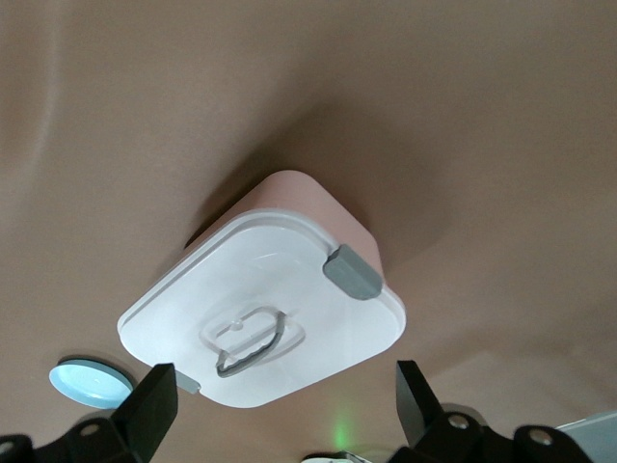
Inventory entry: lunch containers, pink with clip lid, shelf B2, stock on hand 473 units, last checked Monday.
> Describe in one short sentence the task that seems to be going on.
The robot seems to be reaching for a pink box with a white lid.
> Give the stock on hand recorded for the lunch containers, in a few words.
473 units
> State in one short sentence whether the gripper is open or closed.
The gripper is open.
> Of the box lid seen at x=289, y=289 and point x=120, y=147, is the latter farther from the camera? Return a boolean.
true
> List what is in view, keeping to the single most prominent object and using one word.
Container
